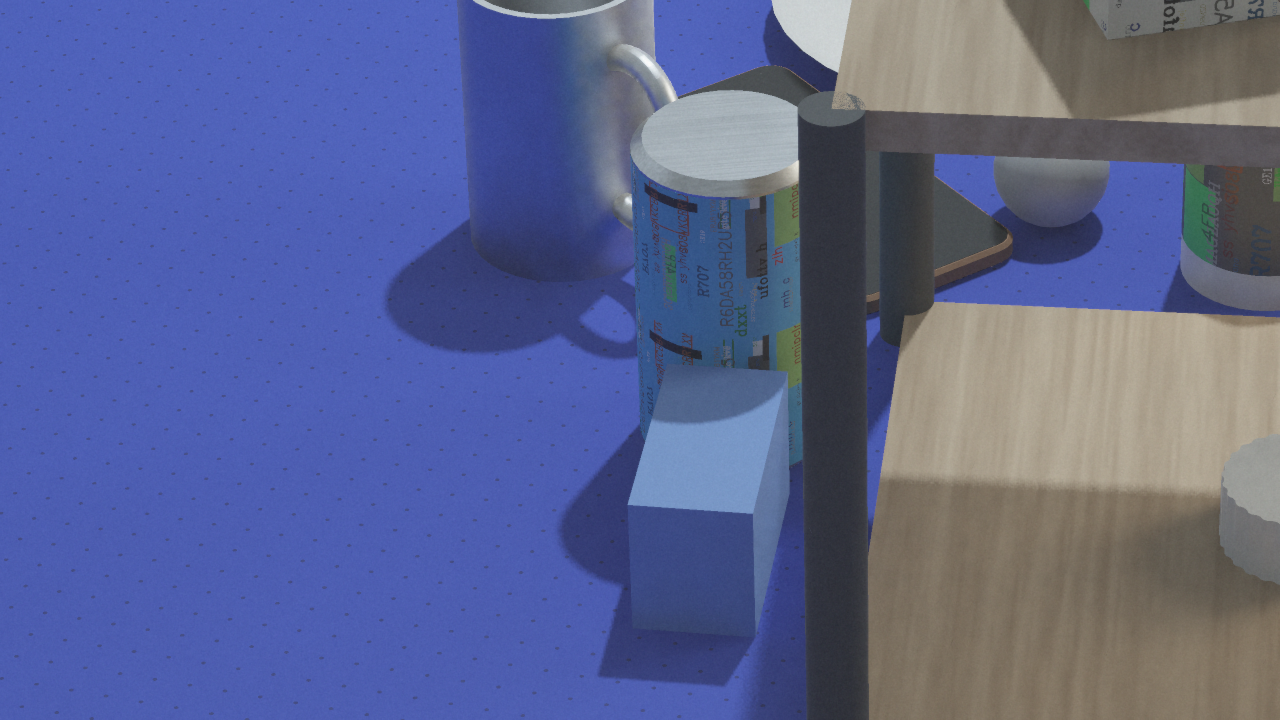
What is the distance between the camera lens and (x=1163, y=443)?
166.7 centimetres

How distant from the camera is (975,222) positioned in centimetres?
179.7

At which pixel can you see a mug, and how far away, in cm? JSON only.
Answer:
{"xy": [555, 130], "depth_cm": 175.1}

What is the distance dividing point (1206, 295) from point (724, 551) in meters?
0.265

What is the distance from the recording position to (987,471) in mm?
1656

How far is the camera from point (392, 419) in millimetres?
1717

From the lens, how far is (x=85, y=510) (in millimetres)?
1677

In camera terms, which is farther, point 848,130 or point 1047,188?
point 1047,188

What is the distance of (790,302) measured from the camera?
164.1 cm

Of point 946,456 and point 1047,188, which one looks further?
point 1047,188

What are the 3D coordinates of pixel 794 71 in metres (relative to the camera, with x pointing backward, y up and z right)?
(-1.907, 0.113, 0.060)

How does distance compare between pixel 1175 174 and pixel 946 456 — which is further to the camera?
pixel 1175 174

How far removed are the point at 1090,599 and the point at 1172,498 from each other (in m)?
0.064

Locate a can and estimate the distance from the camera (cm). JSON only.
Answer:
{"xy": [718, 242], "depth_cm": 162.0}

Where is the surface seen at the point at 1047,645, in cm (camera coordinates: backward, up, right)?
(-157.5, -9.2, 13.2)

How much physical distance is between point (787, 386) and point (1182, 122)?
11.41 inches

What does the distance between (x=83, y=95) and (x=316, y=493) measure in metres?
0.292

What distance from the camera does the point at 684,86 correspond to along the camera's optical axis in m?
1.900

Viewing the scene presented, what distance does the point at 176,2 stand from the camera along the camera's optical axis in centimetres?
196.7
